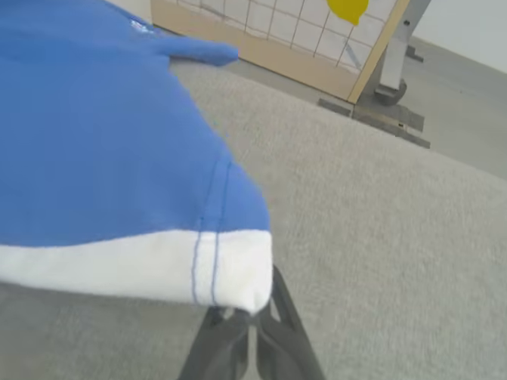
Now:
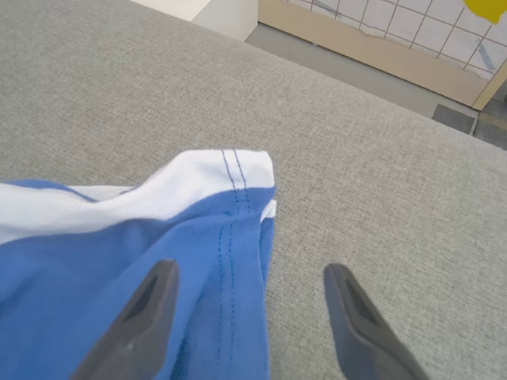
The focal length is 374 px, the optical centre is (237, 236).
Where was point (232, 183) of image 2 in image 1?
moved
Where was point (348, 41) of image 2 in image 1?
[237, 43]
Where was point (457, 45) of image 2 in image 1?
[328, 45]
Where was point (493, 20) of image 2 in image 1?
[354, 22]
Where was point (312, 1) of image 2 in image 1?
[200, 4]
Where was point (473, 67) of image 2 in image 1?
[343, 64]
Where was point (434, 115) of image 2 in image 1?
[317, 108]
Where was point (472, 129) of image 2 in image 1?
[349, 119]
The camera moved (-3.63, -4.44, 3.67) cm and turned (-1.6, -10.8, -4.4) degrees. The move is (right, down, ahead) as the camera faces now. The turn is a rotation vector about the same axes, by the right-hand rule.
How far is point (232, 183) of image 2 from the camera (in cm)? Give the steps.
Same point in image 1: it moved, so can't triangulate
Estimated depth ≈ 15.9 cm
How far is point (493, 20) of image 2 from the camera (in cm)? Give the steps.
Same point in image 1: (354, 22)
Lens distortion: too large to triangulate
Estimated depth ≈ 55.2 cm
